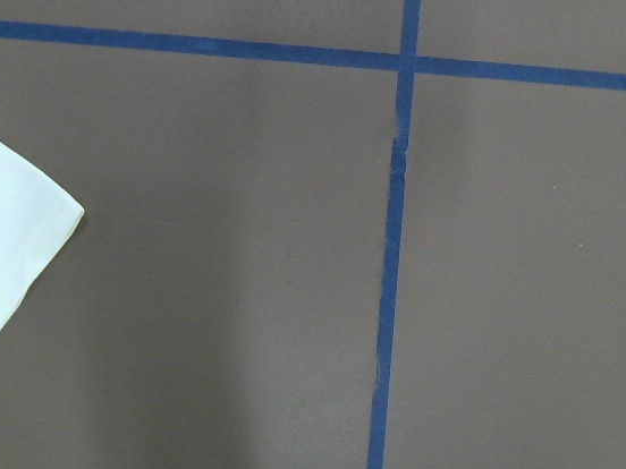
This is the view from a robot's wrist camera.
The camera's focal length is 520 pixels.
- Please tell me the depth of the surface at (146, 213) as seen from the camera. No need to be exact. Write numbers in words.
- Thirty-two centimetres.
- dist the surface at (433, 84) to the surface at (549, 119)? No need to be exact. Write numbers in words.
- Eight centimetres.
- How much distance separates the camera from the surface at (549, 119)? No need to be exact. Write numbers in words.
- Thirty-two centimetres.
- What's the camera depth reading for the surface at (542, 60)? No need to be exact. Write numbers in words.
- Thirty-two centimetres.
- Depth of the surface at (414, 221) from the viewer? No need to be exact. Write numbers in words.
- Thirty-two centimetres.
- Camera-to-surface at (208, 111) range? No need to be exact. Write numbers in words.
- Thirty-two centimetres.
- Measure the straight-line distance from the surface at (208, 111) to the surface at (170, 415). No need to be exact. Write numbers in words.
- Nineteen centimetres.
